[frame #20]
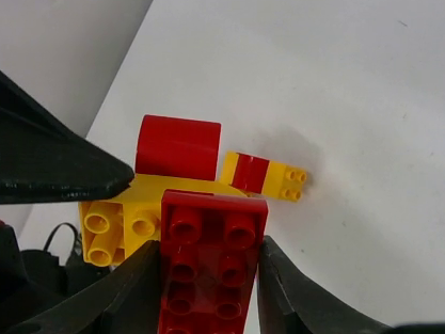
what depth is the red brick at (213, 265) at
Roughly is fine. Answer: 13cm
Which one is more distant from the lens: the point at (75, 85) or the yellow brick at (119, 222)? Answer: The point at (75, 85)
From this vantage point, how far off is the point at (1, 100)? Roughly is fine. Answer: 15cm
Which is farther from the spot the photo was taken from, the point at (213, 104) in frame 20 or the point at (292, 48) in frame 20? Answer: The point at (213, 104) in frame 20
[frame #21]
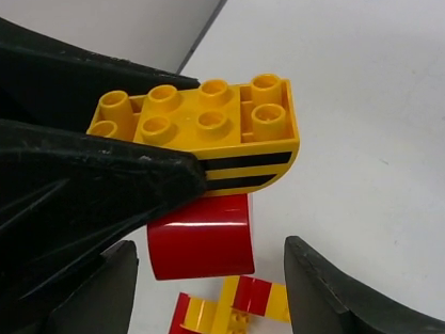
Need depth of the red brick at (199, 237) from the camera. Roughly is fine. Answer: 12cm
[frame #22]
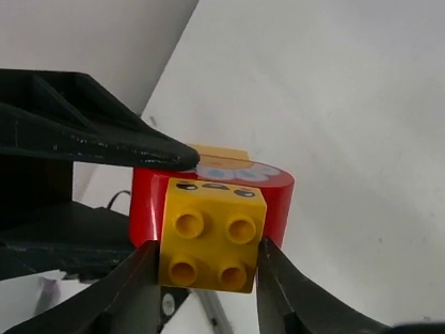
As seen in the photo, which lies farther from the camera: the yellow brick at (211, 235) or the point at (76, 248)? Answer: The point at (76, 248)
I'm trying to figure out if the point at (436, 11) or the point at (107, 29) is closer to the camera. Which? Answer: The point at (436, 11)
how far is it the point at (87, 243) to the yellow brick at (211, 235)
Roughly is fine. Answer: 6cm
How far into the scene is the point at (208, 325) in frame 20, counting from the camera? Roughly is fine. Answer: 15cm
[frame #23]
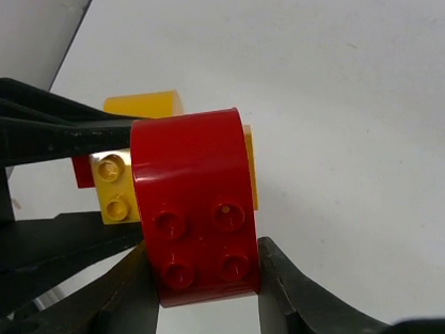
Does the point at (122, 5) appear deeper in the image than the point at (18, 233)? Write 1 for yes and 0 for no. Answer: 1
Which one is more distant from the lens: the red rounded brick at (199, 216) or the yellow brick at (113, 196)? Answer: The yellow brick
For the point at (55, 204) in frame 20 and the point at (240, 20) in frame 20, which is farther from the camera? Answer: The point at (55, 204) in frame 20
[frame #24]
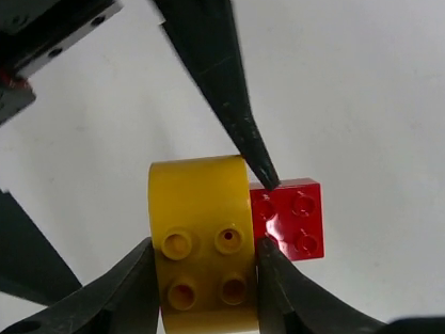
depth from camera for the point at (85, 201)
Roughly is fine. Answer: 43cm
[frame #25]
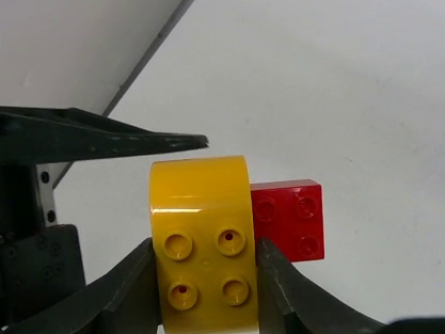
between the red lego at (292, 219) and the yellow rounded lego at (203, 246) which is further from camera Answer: The red lego
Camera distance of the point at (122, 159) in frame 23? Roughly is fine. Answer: 16cm
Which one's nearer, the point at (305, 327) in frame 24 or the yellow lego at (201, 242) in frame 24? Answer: The point at (305, 327) in frame 24
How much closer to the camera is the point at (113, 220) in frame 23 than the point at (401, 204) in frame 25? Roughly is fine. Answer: 24cm
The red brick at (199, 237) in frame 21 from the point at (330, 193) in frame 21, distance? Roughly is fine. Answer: 33cm
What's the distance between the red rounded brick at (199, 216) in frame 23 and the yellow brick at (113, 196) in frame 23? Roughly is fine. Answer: 6cm
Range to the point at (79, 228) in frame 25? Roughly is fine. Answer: 64cm
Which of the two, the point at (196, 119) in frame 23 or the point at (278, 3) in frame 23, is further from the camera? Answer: The point at (278, 3) in frame 23
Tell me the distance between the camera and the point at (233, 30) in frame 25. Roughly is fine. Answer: 62cm
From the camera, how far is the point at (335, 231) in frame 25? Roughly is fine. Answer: 43cm
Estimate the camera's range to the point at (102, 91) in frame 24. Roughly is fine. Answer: 48cm
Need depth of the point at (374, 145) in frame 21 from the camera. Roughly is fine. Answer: 42cm
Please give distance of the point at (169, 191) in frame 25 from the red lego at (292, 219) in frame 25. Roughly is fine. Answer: 5cm
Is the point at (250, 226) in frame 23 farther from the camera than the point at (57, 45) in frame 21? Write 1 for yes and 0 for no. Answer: 0
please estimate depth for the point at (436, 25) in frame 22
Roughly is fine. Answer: 34cm
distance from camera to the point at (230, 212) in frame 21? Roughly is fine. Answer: 13cm
